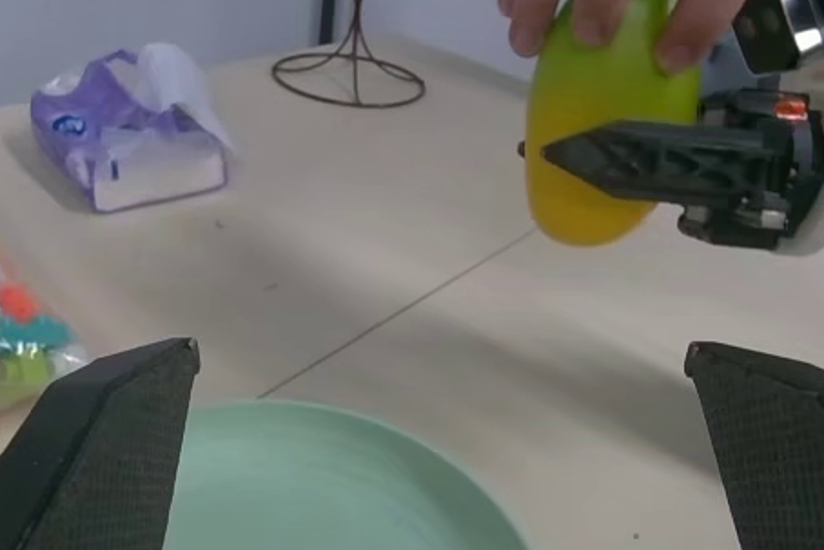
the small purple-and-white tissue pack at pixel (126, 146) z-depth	42.3 cm
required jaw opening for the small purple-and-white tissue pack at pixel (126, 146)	10.4 cm
